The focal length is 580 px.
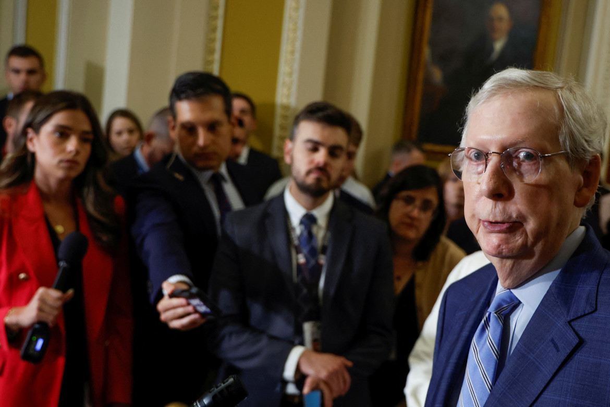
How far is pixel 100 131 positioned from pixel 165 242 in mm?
627

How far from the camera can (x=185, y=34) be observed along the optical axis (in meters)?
5.29

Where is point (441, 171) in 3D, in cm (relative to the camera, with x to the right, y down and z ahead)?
(120, -28, 511)

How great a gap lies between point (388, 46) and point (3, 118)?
413cm

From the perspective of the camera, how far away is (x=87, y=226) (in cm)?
243

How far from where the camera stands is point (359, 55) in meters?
6.25

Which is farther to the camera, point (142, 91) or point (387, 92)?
point (387, 92)

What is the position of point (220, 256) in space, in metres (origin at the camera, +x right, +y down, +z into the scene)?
(-0.36, 0.22, 2.44)

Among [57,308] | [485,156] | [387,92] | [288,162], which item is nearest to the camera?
[485,156]

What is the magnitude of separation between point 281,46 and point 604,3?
4381 millimetres

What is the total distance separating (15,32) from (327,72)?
2929 mm

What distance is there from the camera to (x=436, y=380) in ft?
4.90

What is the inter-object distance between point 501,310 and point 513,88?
1.62ft

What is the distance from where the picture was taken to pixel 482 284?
5.04 ft

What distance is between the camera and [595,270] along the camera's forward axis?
120cm

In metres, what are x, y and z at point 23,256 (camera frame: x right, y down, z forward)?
(-1.05, 0.20, 2.17)

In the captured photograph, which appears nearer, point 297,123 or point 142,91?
point 297,123

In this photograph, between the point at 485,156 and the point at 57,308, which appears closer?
the point at 485,156

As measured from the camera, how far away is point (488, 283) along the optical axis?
1.51 m

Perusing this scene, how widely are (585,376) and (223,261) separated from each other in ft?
5.22

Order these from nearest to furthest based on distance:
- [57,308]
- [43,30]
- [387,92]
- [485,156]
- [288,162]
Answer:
[485,156]
[57,308]
[288,162]
[43,30]
[387,92]

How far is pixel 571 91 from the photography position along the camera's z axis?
4.18ft

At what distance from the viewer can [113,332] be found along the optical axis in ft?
8.18
